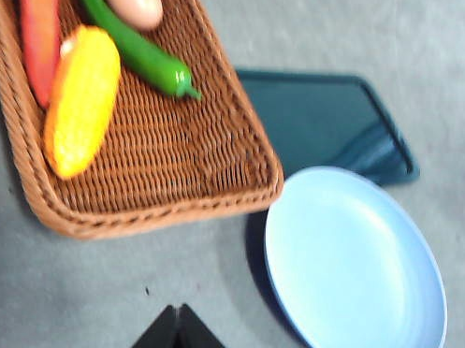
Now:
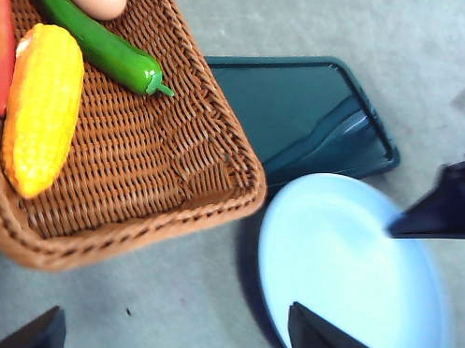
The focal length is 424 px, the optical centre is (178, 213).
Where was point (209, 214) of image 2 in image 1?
[228, 204]
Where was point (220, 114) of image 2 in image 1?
[243, 116]
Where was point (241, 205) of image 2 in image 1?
[259, 197]
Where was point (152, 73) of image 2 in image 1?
[182, 78]
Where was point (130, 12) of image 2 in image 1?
[165, 24]
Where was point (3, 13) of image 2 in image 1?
[51, 17]
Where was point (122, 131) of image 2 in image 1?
[151, 129]
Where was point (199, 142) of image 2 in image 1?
[222, 142]
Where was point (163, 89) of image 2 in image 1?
[191, 92]
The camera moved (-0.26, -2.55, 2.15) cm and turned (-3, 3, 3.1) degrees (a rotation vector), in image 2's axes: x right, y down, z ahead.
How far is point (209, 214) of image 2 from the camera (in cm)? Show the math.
Same point in image 1: (228, 204)
Lens distortion: small
Without the rotation = (228, 204) rotated by (3, -3, -3.1) degrees = (205, 180)
Disparity in y = 180 − 214 = -34 px
Pixels from centre = 180 − 213 = -33 px
Depth = (focal length × move down − pixels from centre × move ahead) / disparity = (424 × (-2.55) − (-33) × 2.15) / (-34) = (-1081.2 − (-70.95)) / (-34) = -1010.25 / (-34) = 29.7 cm
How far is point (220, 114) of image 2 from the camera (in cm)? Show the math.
Same point in image 1: (243, 116)
Lens distortion: small
Without the rotation = (243, 116) rotated by (3, -3, -3.1) degrees = (215, 90)
Disparity in y = 90 − 114 = -24 px
Pixels from centre = 90 − 213 = -123 px
Depth = (focal length × move down − pixels from centre × move ahead) / disparity = (424 × (-2.55) − (-123) × 2.15) / (-24) = (-1081.2 − (-264.45)) / (-24) = -816.75 / (-24) = 34.0 cm
